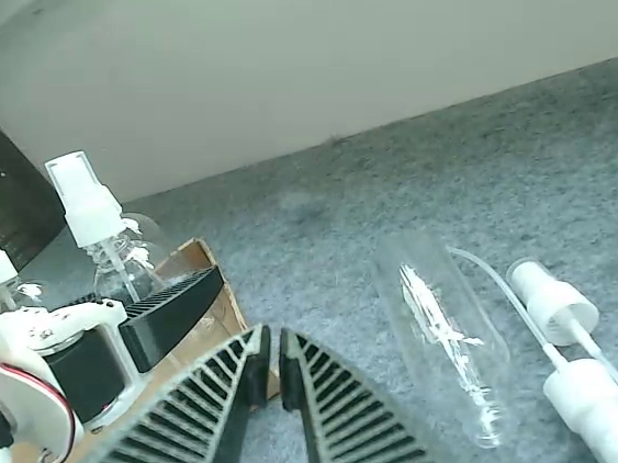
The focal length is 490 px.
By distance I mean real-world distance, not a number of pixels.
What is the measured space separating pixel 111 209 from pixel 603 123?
292mm

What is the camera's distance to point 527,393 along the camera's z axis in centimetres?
20.1

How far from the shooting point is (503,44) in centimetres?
38.3

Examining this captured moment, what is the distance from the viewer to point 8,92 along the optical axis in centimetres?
60.6

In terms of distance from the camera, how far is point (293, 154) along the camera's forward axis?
1.680 ft

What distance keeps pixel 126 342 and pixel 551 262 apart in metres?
0.203

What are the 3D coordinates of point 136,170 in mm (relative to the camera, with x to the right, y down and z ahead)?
(-217, -77, 625)

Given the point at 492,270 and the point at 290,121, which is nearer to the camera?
the point at 492,270

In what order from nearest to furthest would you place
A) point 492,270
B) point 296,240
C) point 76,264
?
point 492,270, point 296,240, point 76,264

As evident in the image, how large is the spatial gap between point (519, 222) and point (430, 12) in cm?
19.7

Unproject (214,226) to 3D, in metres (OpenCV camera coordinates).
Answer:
(-0.090, -0.005, 0.473)

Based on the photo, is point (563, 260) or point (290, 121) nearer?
point (563, 260)

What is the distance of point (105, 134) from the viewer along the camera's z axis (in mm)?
600

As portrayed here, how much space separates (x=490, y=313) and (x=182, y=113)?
1.335ft

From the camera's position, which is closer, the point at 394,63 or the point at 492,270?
the point at 492,270

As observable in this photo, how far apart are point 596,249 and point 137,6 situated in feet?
1.423

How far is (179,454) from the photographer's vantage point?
0.276 ft

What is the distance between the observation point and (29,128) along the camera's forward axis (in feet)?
2.104

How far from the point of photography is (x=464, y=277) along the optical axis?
10.50 inches

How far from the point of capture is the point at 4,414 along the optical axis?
183 mm

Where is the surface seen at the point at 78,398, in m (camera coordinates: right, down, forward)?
(-0.089, 0.065, 0.190)

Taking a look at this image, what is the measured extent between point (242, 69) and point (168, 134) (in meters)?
0.138

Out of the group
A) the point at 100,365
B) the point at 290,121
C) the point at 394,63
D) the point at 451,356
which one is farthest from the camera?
the point at 290,121
